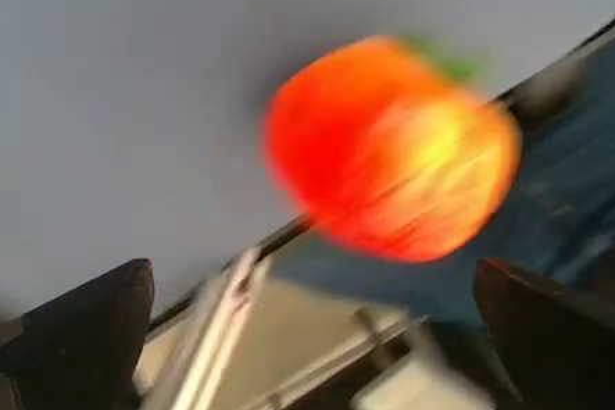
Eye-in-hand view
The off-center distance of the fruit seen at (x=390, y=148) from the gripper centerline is 2.5 cm to the right.
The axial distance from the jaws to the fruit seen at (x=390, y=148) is 2.9 cm.
